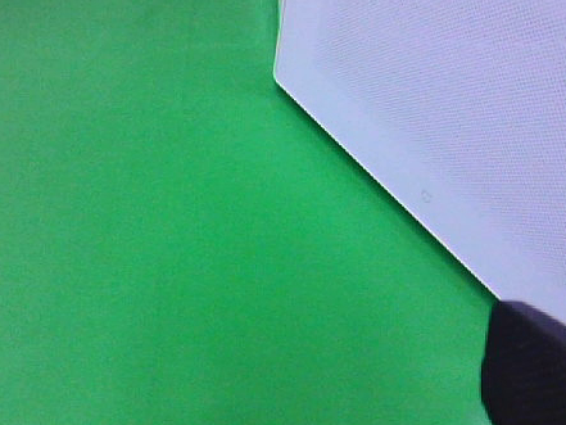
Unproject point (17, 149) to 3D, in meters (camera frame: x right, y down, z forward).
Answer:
(-0.210, -0.050, 0.487)

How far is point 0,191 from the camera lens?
18.05 inches

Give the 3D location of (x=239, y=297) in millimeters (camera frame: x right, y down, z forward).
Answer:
(-29, 56, 422)

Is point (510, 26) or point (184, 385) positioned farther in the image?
point (184, 385)

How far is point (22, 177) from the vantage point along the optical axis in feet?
1.54

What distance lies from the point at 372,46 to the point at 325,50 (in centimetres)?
5.5

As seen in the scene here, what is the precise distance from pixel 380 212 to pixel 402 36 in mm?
136

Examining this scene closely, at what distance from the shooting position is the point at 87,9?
61.5 cm

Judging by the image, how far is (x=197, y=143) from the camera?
0.51 metres

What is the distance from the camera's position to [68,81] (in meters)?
0.54

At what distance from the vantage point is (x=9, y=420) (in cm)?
35.5

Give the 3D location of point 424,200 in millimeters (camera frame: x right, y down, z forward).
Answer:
(98, -8, 453)

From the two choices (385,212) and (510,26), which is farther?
(385,212)

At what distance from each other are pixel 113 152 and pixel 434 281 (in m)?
0.26

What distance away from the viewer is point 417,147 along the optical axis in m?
0.43

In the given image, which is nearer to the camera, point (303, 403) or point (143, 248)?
point (303, 403)

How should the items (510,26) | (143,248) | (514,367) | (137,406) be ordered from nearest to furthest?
(514,367)
(510,26)
(137,406)
(143,248)

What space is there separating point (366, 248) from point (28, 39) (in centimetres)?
37.3

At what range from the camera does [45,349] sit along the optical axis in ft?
1.26

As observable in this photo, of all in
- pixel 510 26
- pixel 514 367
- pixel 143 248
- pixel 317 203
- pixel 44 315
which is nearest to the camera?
pixel 514 367

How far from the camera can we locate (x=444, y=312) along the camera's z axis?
43.1cm

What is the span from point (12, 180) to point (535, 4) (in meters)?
0.37

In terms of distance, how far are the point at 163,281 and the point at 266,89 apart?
0.715ft
